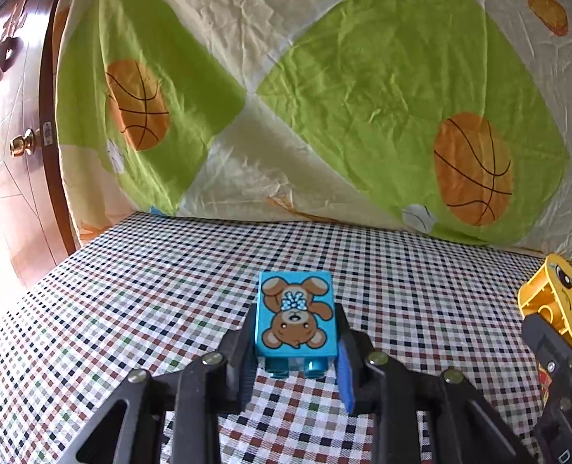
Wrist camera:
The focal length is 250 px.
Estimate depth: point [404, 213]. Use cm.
34.5 centimeters
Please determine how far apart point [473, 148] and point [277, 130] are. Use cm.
27.3 centimeters
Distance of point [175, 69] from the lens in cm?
29.1 centimeters
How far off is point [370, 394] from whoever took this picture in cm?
6.3 centimeters
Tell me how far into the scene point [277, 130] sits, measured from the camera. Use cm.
32.8 centimeters
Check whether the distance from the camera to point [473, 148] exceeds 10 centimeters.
Yes
